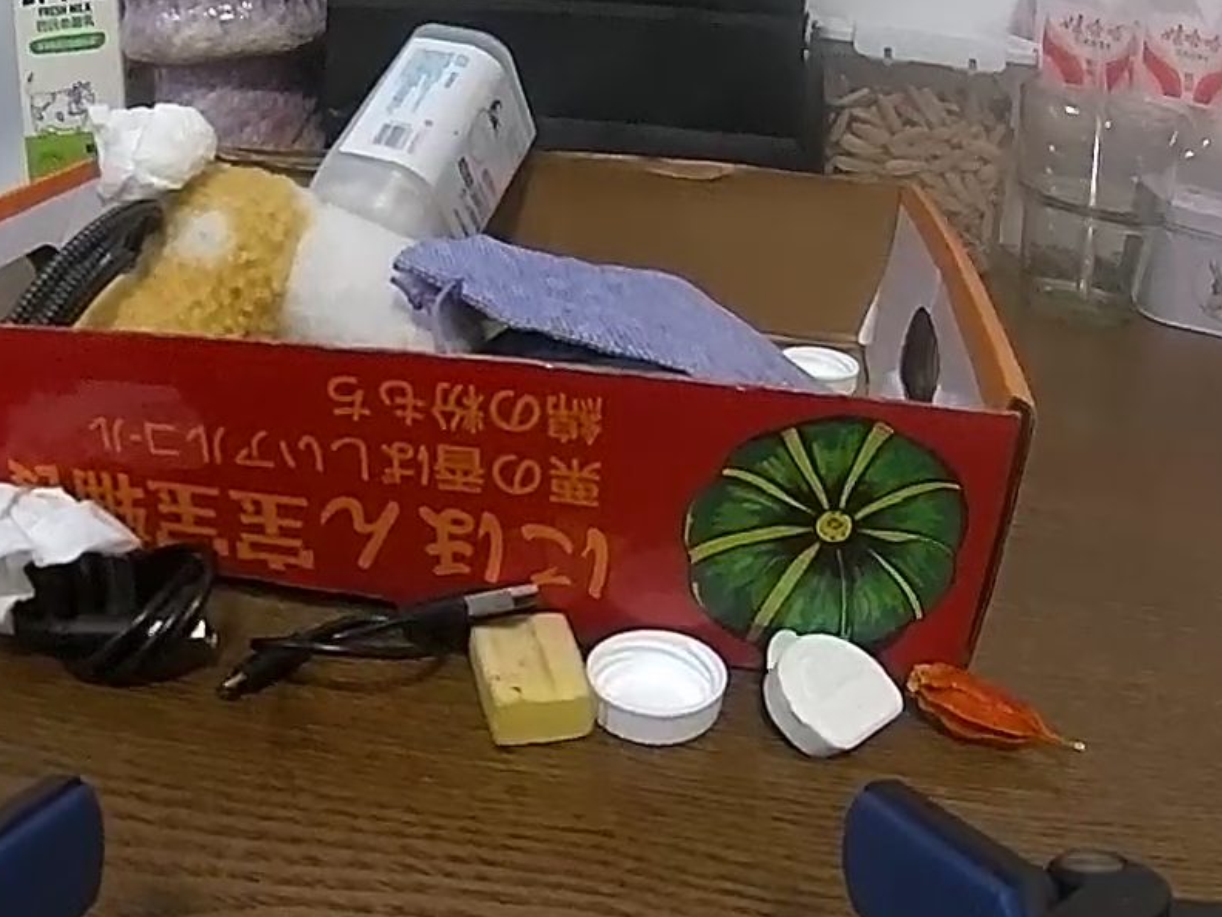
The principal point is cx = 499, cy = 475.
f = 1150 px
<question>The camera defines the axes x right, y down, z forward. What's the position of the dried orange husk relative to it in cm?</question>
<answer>(10.8, 4.0, 22.8)</answer>
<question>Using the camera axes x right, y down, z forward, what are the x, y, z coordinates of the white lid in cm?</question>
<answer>(7.4, 3.7, 23.2)</answer>
